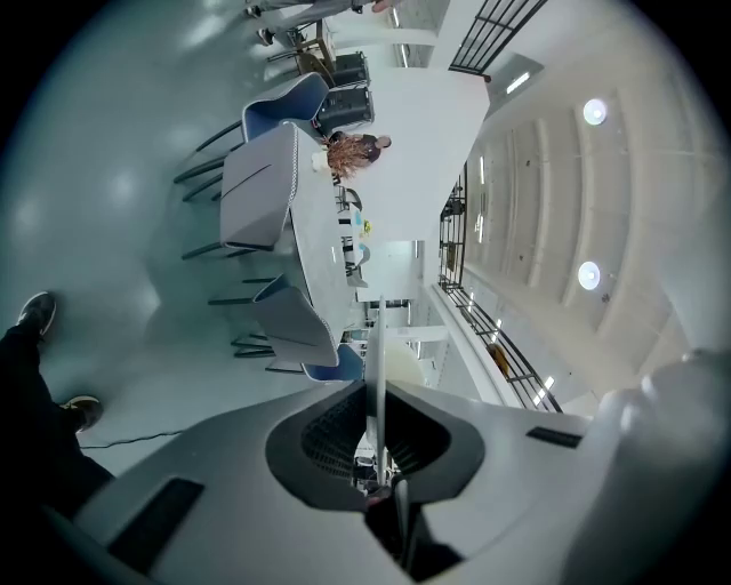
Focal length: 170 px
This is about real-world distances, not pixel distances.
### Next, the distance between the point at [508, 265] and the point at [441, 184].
474.3 centimeters

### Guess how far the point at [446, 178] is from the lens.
300.2 centimeters

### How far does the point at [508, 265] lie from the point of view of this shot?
552.4 centimeters

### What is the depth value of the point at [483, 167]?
552.1 centimeters

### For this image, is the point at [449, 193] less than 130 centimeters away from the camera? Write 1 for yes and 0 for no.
0

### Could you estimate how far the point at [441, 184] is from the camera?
306.4 centimeters

